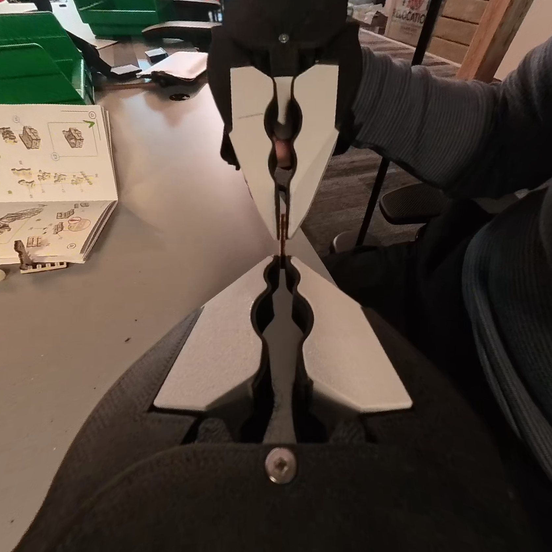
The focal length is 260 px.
Measured from the camera, the open instruction booklet at pixel (37,174) is 27.7 cm away.
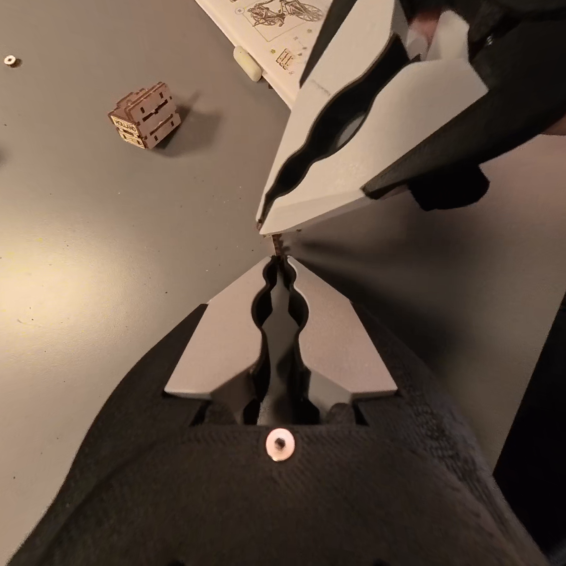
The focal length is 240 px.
Measured from the camera, the grey table at pixel (92,229) is 16.3 cm away.
